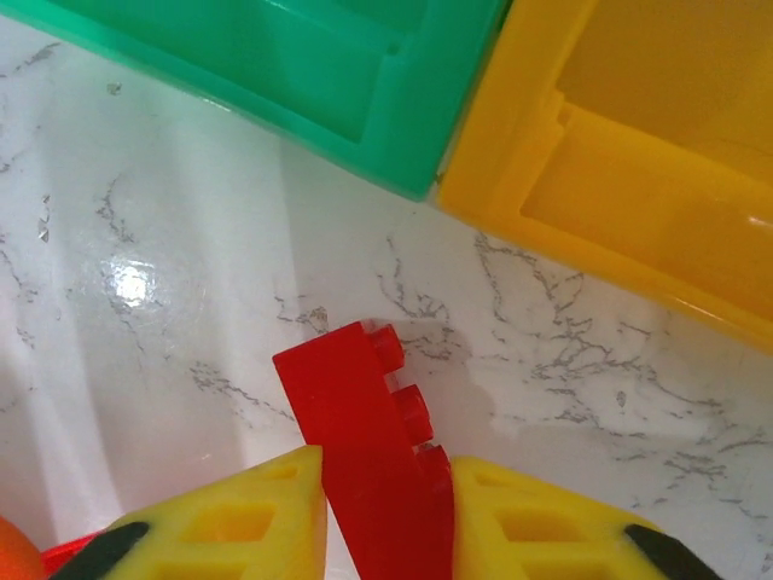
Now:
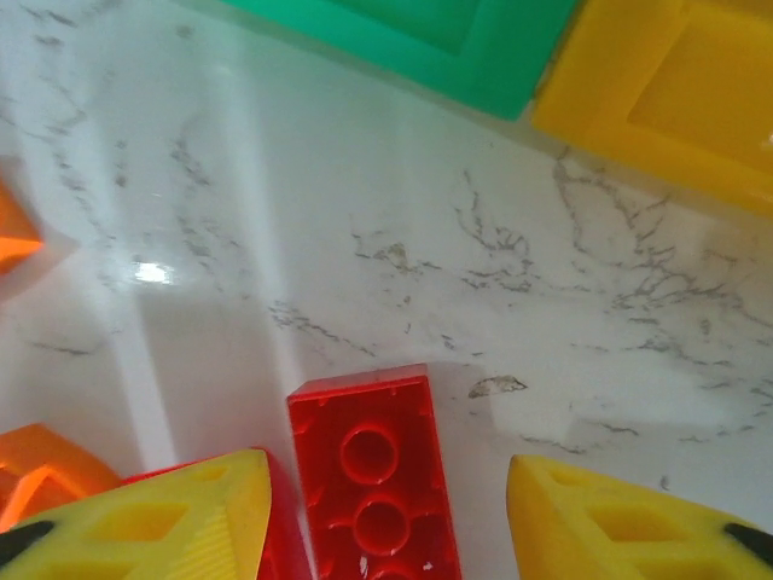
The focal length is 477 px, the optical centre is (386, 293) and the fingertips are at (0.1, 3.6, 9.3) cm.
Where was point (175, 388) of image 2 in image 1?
[93, 449]
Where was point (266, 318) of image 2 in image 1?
[187, 379]
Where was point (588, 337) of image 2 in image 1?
[507, 407]
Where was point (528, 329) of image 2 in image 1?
[447, 397]
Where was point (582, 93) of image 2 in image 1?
[477, 184]
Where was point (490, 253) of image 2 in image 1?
[412, 320]
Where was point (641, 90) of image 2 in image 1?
[530, 186]
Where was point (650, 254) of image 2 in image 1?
[568, 325]
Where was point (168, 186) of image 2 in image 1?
[92, 243]
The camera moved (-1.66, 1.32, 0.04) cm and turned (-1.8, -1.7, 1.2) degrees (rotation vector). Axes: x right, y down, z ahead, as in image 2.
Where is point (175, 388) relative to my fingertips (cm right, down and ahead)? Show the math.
Match in image 1: (93, 449)
Lens distortion: small
With the camera's turn undone = (93, 449) rotated by (1.8, 1.7, -1.2) degrees = (118, 436)
Parallax in x = 118 − 175 = -57 px
Pixels from centre = 118 − 386 = -268 px
Depth = (focal length × move right − pixels from centre × move ahead) / parallax = (477 × (-1.66) − (-268) × 0.04) / (-57) = (-791.82 − (-10.72)) / (-57) = -781.1 / (-57) = 13.7 cm
Right of the camera = (x − centre x) × depth / focal length = (175 − 386) × 13.7 / 477 = -6.1 cm
Down from the camera = (y − centre y) × depth / focal length = (388 − 293) × 13.7 / 477 = 2.7 cm
From the fingertips = (right, down, depth) − fingertips = (-6.1, 2.7, 13.7) − (0.1, 3.6, 9.3) = (-6.2, -0.9, 4.4) cm
Between the fingers? no
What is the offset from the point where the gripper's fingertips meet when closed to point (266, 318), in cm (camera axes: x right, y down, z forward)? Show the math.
Match in image 1: (187, 379)
Lens distortion: small
With the camera's turn undone = (187, 379) rotated by (1.8, 1.7, -1.2) degrees = (206, 367)
Parallax in x = 206 − 266 = -60 px
Pixels from centre = 206 − 386 = -180 px
Depth = (focal length × move right − pixels from centre × move ahead) / parallax = (477 × (-1.66) − (-180) × 0.04) / (-60) = (-791.82 − (-7.2)) / (-60) = -784.62 / (-60) = 13.1 cm
Right of the camera = (x − centre x) × depth / focal length = (266 − 386) × 13.1 / 477 = -3.3 cm
Down from the camera = (y − centre y) × depth / focal length = (318 − 293) × 13.1 / 477 = 0.7 cm
From the fingertips = (right, down, depth) − fingertips = (-3.3, 0.7, 13.1) − (0.1, 3.6, 9.3) = (-3.4, -2.9, 3.8) cm
Between the fingers? no
